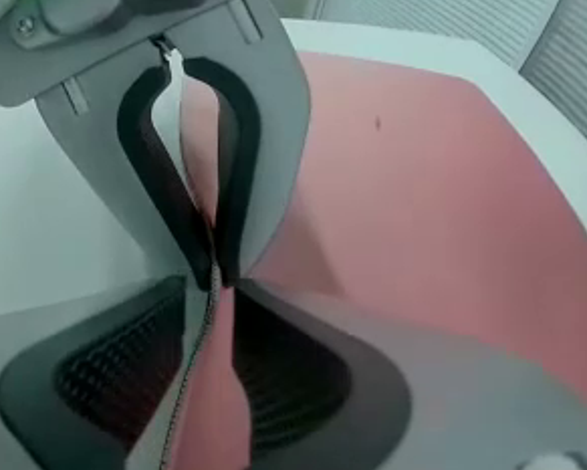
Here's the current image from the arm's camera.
Question: What's the depth of the spot at pixel (138, 261) in this frame?
Answer: 156 millimetres

Question: What's the depth of the spot at pixel (370, 73) in this frame?
Answer: 320 millimetres

Question: What's the depth of the spot at pixel (251, 245) in this frame?
Answer: 133 millimetres

